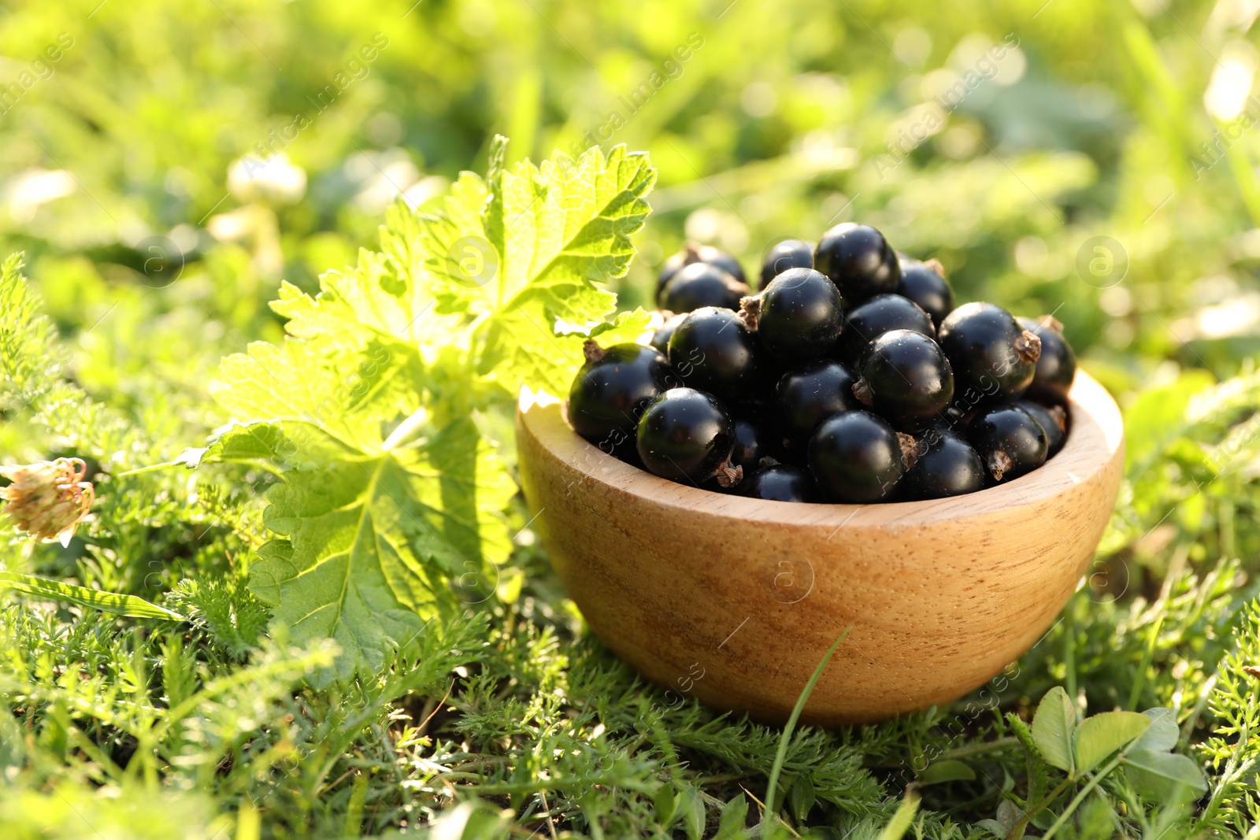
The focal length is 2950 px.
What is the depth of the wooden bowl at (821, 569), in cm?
37.0
